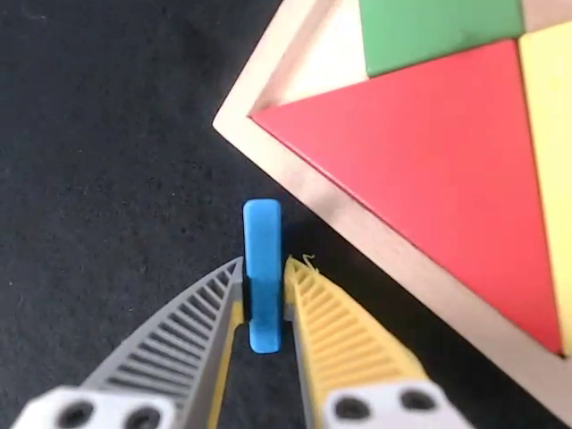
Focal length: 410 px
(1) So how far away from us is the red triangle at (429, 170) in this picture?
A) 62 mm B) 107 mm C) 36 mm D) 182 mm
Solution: B
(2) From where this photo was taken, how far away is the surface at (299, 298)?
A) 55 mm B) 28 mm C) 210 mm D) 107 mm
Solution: D
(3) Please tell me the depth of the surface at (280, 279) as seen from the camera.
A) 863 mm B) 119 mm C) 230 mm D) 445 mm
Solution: B
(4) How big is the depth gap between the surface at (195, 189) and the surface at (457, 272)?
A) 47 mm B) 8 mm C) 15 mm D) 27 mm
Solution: A
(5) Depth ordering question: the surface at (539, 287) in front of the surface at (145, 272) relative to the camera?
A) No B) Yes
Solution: B
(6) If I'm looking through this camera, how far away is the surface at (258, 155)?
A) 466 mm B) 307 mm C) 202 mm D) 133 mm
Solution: D
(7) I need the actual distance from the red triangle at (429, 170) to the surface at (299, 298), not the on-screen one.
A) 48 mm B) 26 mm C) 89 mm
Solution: A
